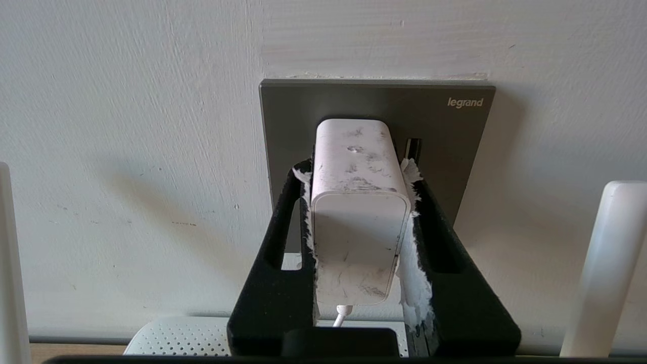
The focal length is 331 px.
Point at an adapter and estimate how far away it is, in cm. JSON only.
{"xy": [359, 223], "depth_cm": 10.1}
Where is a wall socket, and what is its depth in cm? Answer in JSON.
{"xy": [455, 131], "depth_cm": 13.9}
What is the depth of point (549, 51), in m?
0.128
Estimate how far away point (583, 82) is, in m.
0.135
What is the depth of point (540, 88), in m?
0.137
